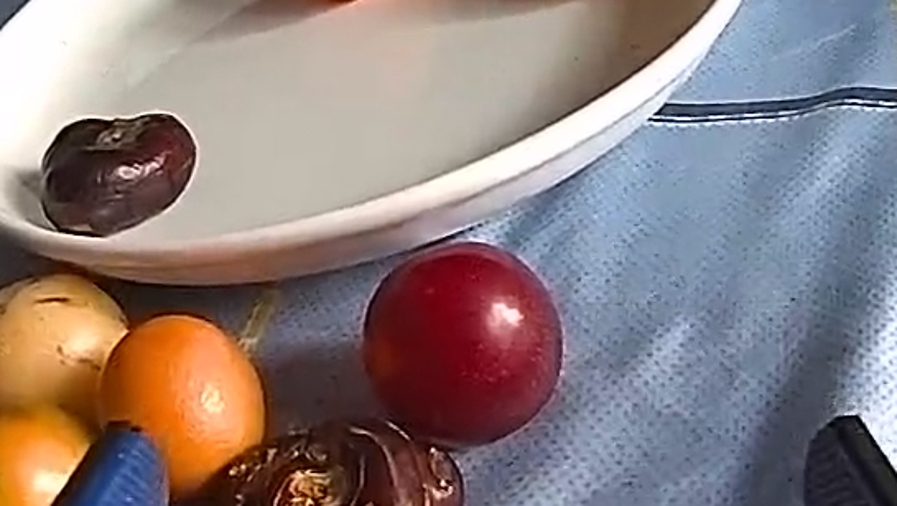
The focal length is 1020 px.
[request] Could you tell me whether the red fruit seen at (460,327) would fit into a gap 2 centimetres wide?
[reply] Nope.
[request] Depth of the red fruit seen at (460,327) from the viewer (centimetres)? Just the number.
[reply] 19
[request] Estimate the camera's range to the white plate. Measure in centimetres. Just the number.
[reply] 29
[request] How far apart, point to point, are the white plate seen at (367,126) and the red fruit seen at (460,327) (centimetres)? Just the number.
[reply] 12
